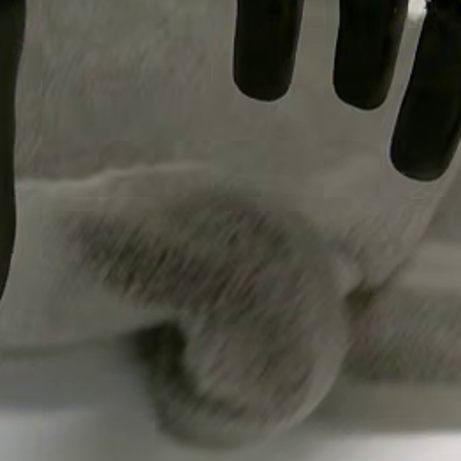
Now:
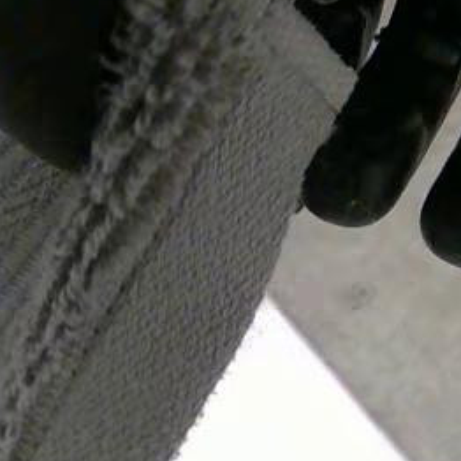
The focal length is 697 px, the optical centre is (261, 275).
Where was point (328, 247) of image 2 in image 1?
out of view
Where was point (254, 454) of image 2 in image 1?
out of view
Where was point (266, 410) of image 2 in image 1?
out of view
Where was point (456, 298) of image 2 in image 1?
out of view
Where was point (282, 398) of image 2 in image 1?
out of view
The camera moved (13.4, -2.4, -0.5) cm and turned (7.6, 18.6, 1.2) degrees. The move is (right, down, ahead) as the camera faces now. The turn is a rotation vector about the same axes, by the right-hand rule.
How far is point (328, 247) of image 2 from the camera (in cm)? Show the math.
Match in image 1: out of view, so can't triangulate
Depth ≈ 69.0 cm
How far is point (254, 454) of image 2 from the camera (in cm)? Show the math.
Match in image 1: out of view, so can't triangulate
Depth ≈ 50.2 cm
